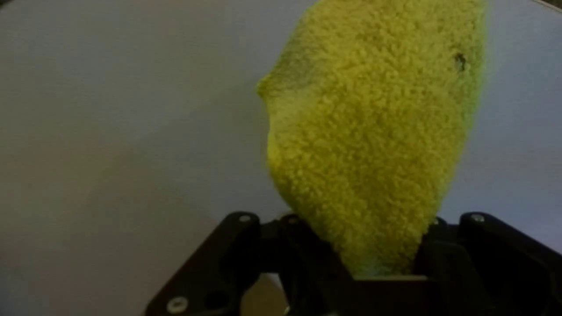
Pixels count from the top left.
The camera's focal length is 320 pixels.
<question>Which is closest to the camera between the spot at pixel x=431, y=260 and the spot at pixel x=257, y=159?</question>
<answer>spot at pixel x=431, y=260</answer>
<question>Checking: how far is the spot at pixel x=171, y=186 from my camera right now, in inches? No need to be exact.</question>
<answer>15</answer>
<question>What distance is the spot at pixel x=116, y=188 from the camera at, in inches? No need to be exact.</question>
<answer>16</answer>
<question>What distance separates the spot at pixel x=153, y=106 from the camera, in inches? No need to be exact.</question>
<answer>14</answer>
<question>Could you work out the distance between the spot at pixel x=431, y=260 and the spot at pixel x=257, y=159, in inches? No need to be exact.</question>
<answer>10</answer>
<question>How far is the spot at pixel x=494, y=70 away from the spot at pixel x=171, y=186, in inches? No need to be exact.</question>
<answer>13</answer>
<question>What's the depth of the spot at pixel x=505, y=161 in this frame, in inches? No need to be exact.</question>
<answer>11</answer>
